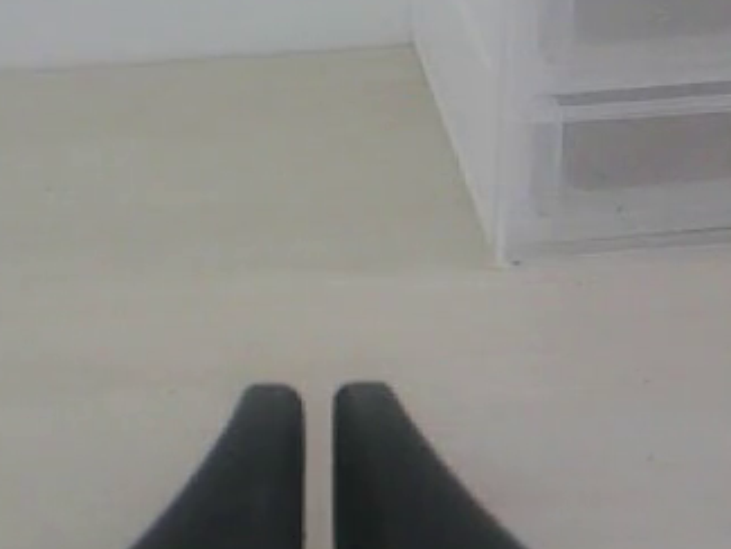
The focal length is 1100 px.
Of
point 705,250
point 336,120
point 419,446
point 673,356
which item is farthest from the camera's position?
point 336,120

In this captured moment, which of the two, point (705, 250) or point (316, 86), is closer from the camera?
point (705, 250)

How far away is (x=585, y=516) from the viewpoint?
0.37 metres

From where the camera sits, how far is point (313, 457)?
0.11 metres

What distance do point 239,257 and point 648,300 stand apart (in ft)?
0.58

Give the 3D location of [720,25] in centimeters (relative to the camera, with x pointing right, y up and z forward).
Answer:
(14.2, 10.0, 44.5)

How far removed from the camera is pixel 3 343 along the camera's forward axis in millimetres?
448

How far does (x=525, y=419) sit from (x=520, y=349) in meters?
0.04

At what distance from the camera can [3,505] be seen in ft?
1.23

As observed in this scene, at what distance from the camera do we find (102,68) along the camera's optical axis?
0.67 meters

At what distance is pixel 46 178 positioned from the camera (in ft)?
1.83

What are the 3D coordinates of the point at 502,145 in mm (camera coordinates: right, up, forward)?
(57, 54, 460)

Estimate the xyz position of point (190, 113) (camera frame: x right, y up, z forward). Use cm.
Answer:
(-9.9, 9.1, 61.6)

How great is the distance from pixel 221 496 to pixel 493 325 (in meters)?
0.37

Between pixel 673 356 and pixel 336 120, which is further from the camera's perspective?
pixel 336 120

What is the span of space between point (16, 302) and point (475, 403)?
0.662 ft

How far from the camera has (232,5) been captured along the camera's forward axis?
0.66 metres

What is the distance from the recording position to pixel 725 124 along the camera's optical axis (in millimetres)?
468

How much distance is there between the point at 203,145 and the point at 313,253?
12.5 cm

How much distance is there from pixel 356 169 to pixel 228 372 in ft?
0.54

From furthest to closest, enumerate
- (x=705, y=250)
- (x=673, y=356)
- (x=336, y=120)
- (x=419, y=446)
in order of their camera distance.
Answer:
(x=336, y=120) > (x=705, y=250) > (x=673, y=356) > (x=419, y=446)

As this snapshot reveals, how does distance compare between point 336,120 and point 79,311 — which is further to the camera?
point 336,120

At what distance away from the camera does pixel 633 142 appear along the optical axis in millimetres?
469
